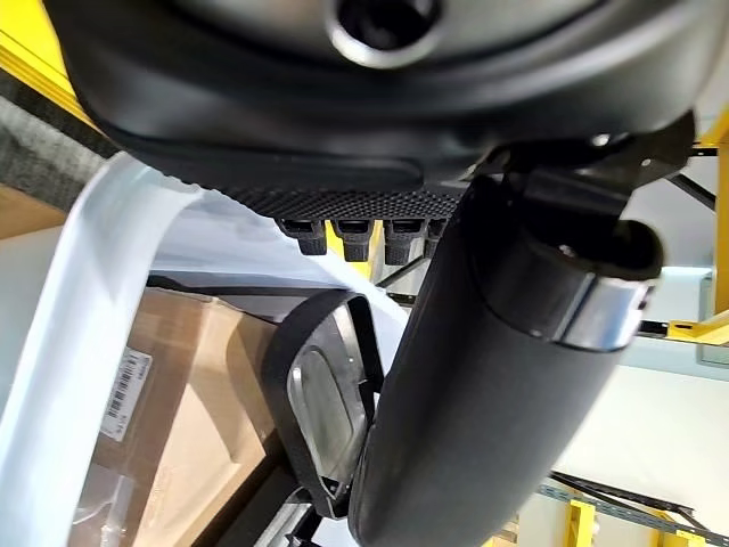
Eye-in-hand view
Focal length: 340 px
The estimated depth of the surface at (450, 285) from the camera is 6.3 centimeters.
The direct distance between the surface at (250, 60) and the surface at (387, 389) works out to 7.1 centimeters.
The camera's distance to the surface at (188, 504) comes out to 29.2 centimeters.
From the viewpoint of this photo, the surface at (387, 389) is 8.7 centimeters away.
Of the pair the surface at (166, 528) and the surface at (371, 91), the one farther out is the surface at (166, 528).
Between the surface at (519, 179) and the surface at (166, 528), the distance is 35.8 centimeters.
The segment joining the surface at (188, 504) and the surface at (371, 91) has a length of 35.8 centimeters.
The depth of the surface at (250, 60) is 4.4 centimeters.
